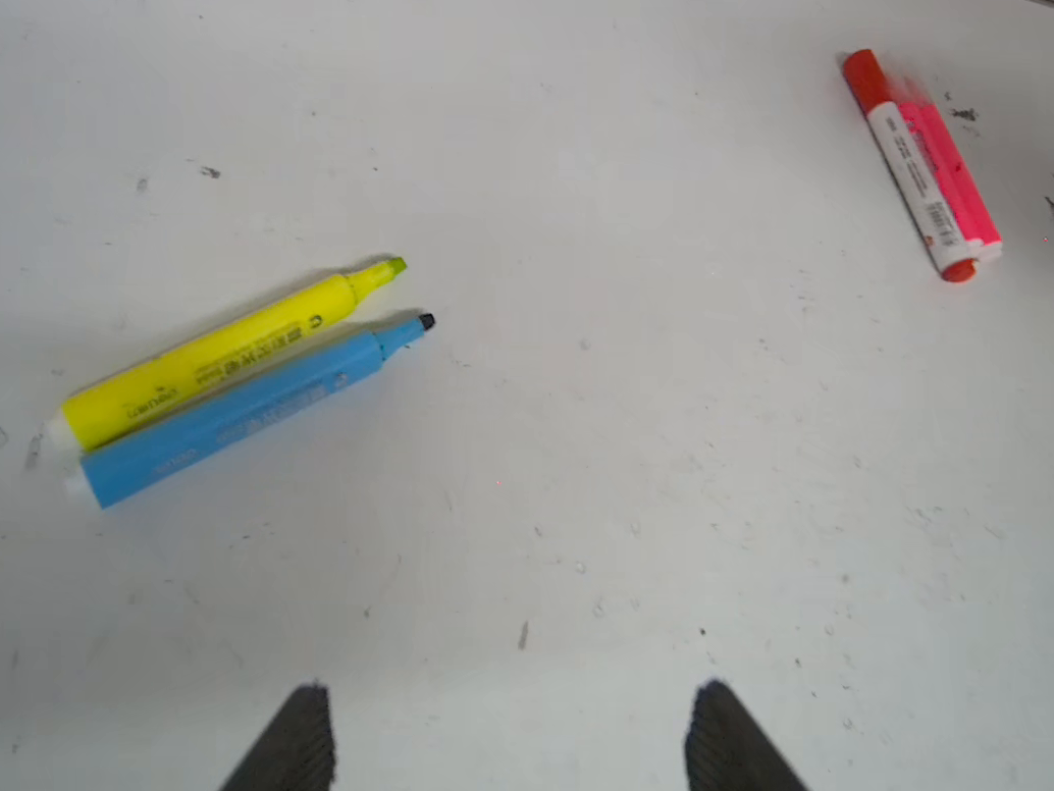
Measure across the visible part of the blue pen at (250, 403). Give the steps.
Actual size ≈ 11.7 cm
Endpoints: (85, 486), (430, 314)
Size in the image = sqrt((430 - 85)^2 + (486 - 314)^2) = 385 px
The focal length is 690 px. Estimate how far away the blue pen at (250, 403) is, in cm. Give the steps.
Depth = focal length * actual size / size in the image = 690 * 11.7 / 385 = 21.0 cm
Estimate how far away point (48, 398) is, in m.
0.211
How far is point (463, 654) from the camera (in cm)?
21.7
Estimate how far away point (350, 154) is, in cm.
28.4
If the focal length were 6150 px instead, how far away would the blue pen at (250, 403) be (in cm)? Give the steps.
Depth = focal length * actual size / size in the image = 6150 * 11.7 / 385 = 186.9 cm
